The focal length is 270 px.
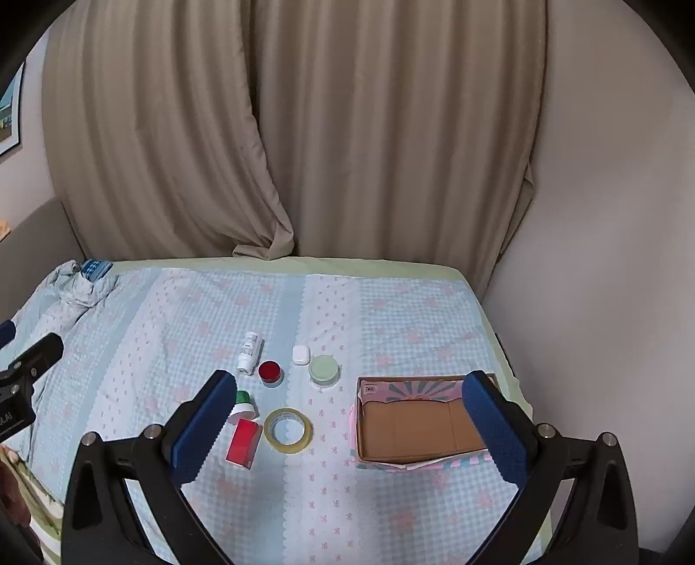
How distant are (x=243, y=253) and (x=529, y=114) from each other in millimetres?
1161

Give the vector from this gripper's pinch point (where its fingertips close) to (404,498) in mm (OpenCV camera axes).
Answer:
(109, 358, 280)

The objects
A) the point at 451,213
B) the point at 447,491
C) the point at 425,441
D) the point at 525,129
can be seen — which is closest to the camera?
the point at 447,491

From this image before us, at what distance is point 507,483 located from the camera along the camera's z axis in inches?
16.03

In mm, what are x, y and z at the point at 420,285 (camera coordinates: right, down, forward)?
(243, -43, 881)

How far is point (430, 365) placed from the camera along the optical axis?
0.654 metres

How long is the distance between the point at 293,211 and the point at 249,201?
162 mm

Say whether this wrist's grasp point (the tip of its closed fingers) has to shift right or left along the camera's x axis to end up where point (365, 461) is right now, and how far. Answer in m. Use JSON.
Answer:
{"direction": "right", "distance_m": 0.028}

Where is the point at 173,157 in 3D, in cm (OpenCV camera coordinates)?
(-64.3, -51.6, 72.1)

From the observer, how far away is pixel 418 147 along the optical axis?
74.2 centimetres

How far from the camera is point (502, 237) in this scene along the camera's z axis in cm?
85.2

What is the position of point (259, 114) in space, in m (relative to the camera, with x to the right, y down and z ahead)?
(-0.277, -0.568, 0.653)

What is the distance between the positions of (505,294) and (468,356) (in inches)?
16.39

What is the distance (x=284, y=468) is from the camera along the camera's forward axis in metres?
0.454

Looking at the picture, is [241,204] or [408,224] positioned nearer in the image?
[241,204]

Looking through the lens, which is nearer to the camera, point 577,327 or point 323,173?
point 577,327

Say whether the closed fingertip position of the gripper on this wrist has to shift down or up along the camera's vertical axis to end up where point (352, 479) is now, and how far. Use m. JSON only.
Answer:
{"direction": "down", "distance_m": 0.328}

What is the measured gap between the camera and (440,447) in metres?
0.494

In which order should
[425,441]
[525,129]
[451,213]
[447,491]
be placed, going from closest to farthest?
[447,491], [425,441], [525,129], [451,213]

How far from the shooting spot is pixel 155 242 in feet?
3.054

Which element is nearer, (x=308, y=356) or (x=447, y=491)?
(x=447, y=491)

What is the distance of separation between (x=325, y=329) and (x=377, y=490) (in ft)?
1.450

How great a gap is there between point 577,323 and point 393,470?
629 millimetres

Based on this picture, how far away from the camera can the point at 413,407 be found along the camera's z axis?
0.566 meters

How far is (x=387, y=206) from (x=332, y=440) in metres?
0.762

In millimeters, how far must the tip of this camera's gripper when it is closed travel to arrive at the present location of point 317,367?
511

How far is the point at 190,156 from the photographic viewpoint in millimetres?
699
